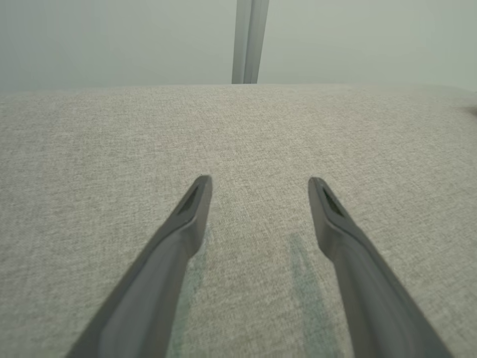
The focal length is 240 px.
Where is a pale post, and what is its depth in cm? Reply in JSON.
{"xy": [250, 40], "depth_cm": 57.0}
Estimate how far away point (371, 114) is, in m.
0.261
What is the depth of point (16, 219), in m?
0.111
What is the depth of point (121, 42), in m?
0.478
